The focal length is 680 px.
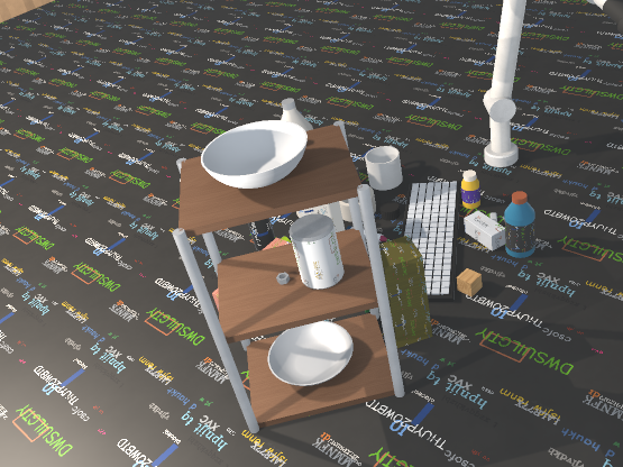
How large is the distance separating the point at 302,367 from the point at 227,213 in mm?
443

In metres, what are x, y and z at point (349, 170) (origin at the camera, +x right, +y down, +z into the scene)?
(0.057, -0.095, 1.018)

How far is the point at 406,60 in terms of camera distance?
2406mm

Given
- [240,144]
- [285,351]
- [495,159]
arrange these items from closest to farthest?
[240,144]
[285,351]
[495,159]

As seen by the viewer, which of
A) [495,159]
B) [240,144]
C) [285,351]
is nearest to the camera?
[240,144]

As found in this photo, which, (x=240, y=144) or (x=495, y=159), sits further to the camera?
(x=495, y=159)

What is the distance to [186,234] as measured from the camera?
97.9 cm

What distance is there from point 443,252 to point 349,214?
0.910ft

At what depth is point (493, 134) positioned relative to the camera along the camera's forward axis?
67.82 inches

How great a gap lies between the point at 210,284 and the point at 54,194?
2.569 feet

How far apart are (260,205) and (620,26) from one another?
119.0 centimetres

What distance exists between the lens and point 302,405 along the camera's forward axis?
1241 millimetres

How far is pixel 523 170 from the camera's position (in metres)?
1.725

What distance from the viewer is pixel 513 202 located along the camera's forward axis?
4.613ft

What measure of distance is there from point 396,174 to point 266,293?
707mm

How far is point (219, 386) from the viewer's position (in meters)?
1.337

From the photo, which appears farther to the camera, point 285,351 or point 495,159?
point 495,159

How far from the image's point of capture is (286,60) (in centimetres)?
261.9

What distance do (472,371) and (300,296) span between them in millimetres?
359

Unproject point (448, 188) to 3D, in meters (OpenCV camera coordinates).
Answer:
(0.342, -0.113, 1.696)

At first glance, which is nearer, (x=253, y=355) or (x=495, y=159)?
(x=253, y=355)

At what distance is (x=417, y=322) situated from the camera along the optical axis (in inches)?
51.14

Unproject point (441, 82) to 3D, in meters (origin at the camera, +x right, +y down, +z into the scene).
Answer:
(0.424, -0.491, 2.211)
